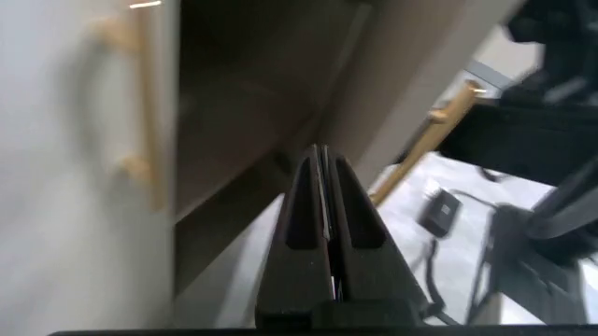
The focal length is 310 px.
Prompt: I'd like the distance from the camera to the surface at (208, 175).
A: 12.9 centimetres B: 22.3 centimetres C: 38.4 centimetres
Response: C

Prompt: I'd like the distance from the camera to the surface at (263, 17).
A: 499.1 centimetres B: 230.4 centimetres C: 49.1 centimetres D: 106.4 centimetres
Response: C

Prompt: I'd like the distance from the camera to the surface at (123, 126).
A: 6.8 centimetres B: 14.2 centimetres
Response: B

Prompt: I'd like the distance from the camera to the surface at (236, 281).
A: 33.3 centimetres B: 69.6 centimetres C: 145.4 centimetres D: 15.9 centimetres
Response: B

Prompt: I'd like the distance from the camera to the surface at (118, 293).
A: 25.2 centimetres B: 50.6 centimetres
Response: A

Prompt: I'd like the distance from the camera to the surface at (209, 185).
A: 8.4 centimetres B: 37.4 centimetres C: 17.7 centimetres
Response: B

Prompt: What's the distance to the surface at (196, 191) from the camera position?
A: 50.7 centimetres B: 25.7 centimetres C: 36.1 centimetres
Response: C

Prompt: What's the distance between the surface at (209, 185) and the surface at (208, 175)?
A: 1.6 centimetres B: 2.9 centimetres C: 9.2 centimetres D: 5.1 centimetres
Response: A

